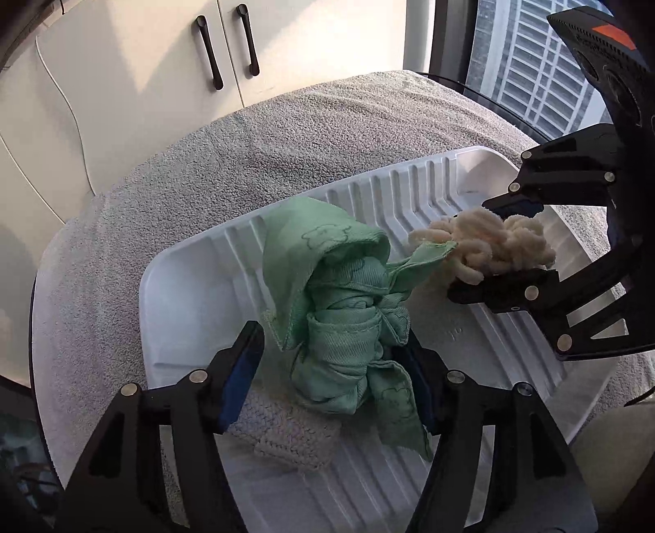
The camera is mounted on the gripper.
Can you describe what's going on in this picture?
Two black grippers reach into a white ribbed tray on a grey towel-covered surface, one around a knotted green cloth and the other at a cream-coloured fluffy bundle, with white cabinets and a window behind.
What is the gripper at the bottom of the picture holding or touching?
Its two jaws are around a bunched-up green cloth.
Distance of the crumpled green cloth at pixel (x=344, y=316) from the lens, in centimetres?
8.2 cm
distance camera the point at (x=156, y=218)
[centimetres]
18.3 cm
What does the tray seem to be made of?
White plastic
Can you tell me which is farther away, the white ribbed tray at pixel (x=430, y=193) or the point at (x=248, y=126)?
The point at (x=248, y=126)
